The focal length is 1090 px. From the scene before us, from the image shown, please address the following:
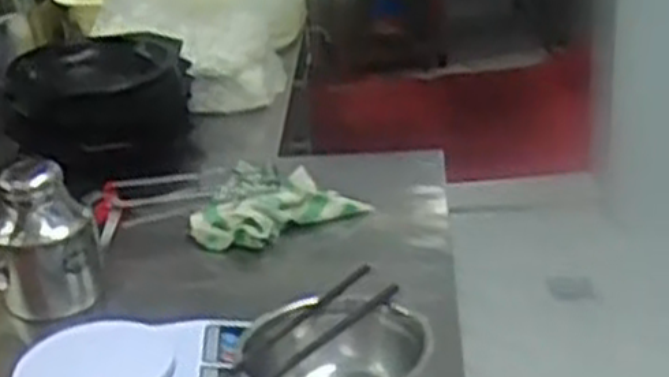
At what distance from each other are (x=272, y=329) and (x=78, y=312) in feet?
0.784

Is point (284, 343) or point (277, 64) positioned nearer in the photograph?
point (284, 343)

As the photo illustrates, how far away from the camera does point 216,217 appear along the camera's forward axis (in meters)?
1.099

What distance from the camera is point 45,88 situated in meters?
1.270

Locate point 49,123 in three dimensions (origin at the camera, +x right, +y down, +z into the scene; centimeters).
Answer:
(-32.9, -7.4, 128.1)

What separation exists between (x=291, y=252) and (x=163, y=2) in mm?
482

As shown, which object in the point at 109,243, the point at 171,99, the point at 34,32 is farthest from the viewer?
the point at 34,32

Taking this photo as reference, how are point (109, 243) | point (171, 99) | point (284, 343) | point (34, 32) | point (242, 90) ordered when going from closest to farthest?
point (284, 343)
point (109, 243)
point (171, 99)
point (242, 90)
point (34, 32)

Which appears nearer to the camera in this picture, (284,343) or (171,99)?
(284,343)

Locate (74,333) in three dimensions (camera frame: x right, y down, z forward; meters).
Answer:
(-0.215, 0.120, 0.907)

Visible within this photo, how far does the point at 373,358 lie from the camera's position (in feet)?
2.853

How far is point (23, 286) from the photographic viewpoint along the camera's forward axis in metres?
0.992

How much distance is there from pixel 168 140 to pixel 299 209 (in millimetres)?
260

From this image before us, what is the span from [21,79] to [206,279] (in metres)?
0.382

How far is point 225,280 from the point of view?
105.5 cm

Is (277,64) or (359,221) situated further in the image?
(277,64)

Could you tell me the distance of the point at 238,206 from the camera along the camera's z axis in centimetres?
110.2

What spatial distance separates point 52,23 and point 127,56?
34.4 centimetres

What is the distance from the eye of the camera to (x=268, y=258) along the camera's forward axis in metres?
1.075

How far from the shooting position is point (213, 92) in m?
1.390

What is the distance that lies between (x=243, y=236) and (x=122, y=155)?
28.5 centimetres

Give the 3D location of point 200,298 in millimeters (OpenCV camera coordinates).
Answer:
(-127, 104, 1034)

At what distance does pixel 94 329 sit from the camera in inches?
35.92
